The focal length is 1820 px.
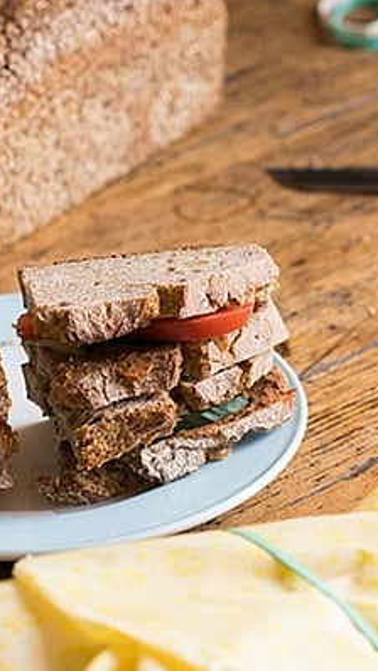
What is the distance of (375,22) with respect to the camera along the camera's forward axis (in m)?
1.93

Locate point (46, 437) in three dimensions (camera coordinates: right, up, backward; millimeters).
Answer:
(-97, -69, -1238)

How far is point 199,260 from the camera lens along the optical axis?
125 centimetres

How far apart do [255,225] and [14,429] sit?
431mm

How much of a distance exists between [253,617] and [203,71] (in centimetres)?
94

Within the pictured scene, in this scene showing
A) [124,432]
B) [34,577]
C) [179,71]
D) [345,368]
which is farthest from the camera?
[179,71]

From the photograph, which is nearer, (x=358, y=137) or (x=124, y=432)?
(x=124, y=432)

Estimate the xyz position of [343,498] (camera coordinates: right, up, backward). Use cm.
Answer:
(10, -11, -121)

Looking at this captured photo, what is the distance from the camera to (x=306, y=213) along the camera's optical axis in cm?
162

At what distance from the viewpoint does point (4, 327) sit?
1353mm

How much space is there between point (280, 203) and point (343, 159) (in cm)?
11

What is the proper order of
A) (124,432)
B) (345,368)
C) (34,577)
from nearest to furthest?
(34,577), (124,432), (345,368)

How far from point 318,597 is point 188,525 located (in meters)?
0.20

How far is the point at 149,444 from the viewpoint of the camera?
1164 millimetres

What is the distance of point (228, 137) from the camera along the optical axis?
1.76m

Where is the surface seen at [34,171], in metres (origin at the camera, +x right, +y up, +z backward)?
(-0.13, 0.14, -1.58)

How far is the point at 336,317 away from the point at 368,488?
26 cm

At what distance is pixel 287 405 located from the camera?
4.02ft

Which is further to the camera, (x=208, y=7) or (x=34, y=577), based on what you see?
(x=208, y=7)

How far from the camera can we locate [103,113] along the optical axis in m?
1.66

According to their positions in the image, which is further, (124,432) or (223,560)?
(124,432)

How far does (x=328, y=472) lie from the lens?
1245 mm

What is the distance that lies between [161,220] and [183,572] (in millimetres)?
686
